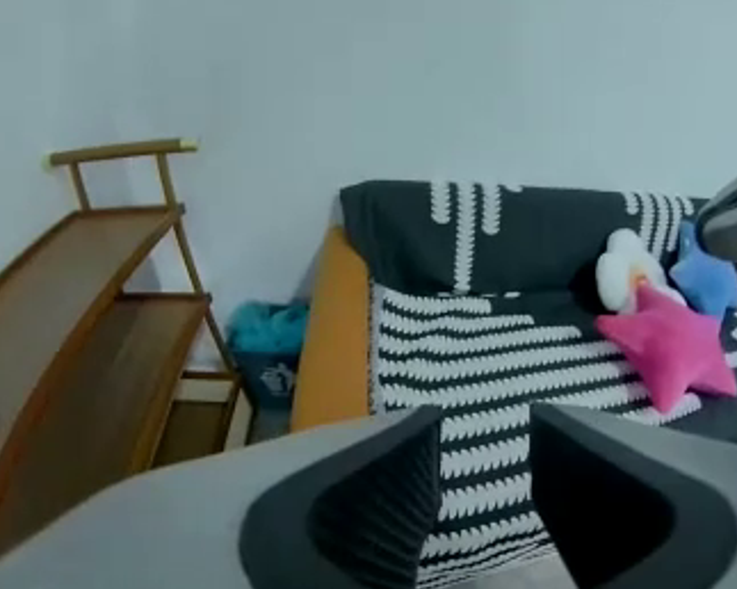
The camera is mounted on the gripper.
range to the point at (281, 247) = 93 cm
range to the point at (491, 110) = 64 cm
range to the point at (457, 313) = 79 cm
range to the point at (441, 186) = 73 cm
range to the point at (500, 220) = 75 cm
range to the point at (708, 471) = 5 cm
